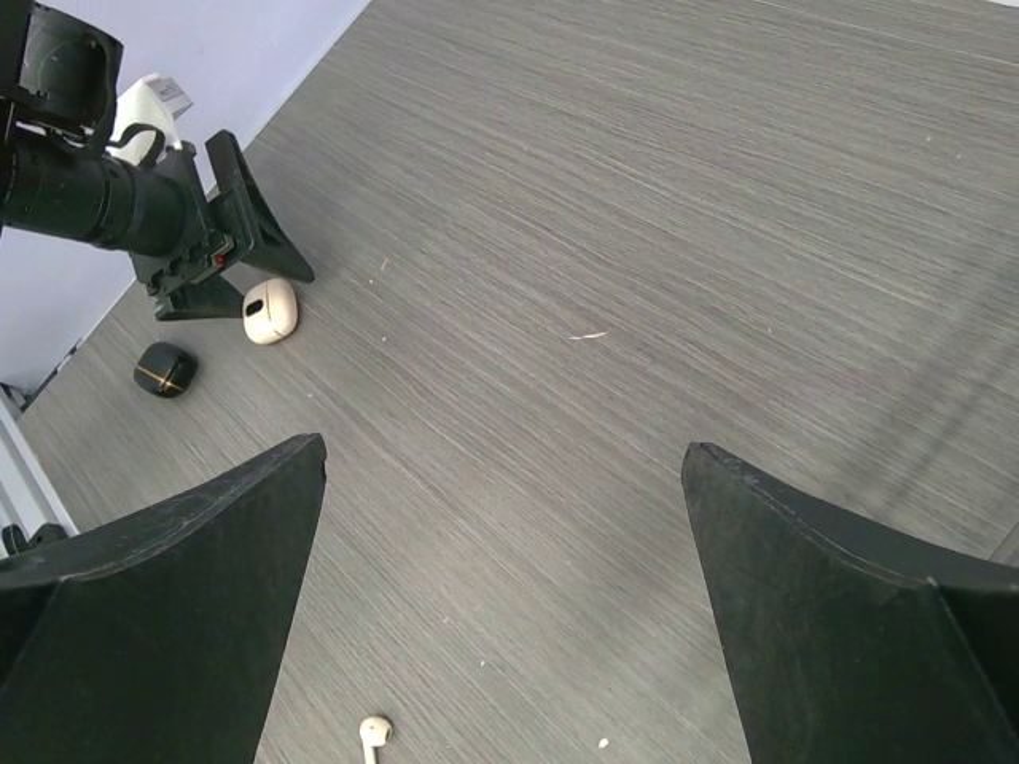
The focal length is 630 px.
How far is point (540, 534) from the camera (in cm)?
38.2
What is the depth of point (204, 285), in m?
0.482
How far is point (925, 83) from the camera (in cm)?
39.3
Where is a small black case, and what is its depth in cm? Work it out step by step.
Pixel: (164, 370)
Edges: (142, 357), (188, 385)
Size in the image = √((188 − 142)² + (385 − 357)²) = 54 px
Actual size ≈ 4.7 cm
Distance = focal length × actual size / size in the image = 630 × 4.7 / 54 = 54.8 cm
